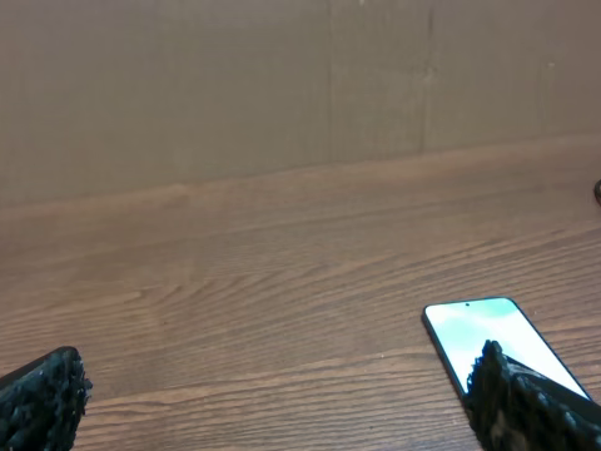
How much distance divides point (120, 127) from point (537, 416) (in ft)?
1.941

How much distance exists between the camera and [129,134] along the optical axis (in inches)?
22.25

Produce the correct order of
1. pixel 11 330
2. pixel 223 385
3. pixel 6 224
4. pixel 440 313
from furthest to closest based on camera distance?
pixel 6 224 > pixel 11 330 > pixel 440 313 > pixel 223 385

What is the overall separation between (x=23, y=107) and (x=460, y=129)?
632 millimetres

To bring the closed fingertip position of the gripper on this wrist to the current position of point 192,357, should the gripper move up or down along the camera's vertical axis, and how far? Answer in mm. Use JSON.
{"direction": "down", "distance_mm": 70}

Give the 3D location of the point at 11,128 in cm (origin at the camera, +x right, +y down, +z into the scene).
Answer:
(-39.2, -13.2, 53.3)

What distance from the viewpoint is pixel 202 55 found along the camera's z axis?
21.05 inches

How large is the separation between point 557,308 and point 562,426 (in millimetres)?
318

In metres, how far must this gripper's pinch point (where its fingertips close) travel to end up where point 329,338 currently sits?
0.238

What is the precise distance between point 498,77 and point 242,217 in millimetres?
442

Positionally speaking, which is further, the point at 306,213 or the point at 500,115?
the point at 500,115

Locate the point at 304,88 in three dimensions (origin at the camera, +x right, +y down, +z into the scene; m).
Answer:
(0.006, -0.194, 0.578)

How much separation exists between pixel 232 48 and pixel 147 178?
224mm

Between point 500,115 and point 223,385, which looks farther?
point 500,115

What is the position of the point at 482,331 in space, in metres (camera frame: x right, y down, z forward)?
(0.138, 0.080, 0.312)

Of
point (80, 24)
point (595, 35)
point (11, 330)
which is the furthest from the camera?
point (595, 35)

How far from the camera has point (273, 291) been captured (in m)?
0.379

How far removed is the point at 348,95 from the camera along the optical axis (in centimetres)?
59.3

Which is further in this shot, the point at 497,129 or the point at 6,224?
the point at 497,129

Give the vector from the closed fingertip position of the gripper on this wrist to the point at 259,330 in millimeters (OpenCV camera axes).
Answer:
(-29, 53, 242)

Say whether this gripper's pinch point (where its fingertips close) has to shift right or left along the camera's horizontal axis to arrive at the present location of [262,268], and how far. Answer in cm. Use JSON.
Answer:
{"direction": "left", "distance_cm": 3.4}

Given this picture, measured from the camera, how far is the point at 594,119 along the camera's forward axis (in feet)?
2.227

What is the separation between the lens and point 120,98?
21.32 inches

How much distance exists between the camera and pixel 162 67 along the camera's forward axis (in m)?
0.532

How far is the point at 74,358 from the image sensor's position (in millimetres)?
90

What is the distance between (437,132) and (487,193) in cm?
16.5

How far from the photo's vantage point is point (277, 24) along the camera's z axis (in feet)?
1.751
